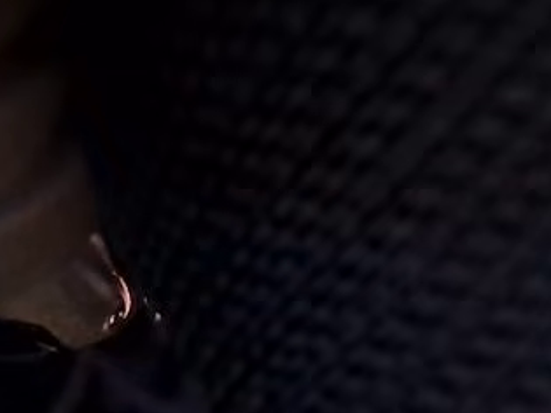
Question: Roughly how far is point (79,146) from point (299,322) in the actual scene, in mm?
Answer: It comes to 32 millimeters.

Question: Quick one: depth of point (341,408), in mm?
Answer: Its depth is about 60 millimeters.

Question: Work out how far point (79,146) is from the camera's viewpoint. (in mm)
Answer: Its depth is about 63 millimeters.

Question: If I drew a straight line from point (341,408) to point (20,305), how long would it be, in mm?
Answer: Just about 44 millimeters.

